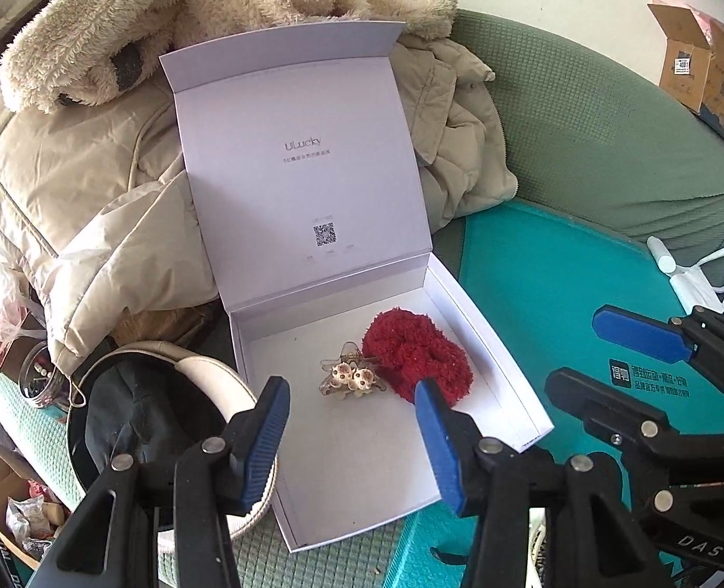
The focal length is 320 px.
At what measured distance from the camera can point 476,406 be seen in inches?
11.25

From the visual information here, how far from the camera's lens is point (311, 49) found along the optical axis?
239 millimetres

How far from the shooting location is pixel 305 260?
0.303m

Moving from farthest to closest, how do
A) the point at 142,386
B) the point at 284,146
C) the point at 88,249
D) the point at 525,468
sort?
the point at 284,146
the point at 142,386
the point at 88,249
the point at 525,468

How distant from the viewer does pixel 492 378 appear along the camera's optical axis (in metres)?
0.289

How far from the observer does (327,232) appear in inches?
11.94

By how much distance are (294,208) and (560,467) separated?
11.08 inches

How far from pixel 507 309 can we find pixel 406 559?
299 mm

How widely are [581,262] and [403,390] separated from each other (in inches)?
14.84

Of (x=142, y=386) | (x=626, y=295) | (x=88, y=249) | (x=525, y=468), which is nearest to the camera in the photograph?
(x=525, y=468)

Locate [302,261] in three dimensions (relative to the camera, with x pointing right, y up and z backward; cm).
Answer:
(-5.7, 3.1, -30.2)

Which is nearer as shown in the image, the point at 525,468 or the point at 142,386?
the point at 525,468

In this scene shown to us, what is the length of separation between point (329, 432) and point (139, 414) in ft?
0.549

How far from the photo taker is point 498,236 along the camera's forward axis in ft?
1.493

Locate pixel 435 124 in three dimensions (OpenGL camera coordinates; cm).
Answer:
(10.8, 24.5, -41.3)

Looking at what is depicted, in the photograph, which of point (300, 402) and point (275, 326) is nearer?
point (300, 402)

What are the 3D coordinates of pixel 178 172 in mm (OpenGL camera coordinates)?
(-168, 113, -246)

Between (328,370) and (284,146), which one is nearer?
(284,146)

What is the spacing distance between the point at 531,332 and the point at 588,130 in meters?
0.404

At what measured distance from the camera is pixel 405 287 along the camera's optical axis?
373 millimetres

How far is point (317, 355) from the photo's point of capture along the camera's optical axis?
324 millimetres

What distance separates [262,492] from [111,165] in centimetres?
29.9

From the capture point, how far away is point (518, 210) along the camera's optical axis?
506 mm
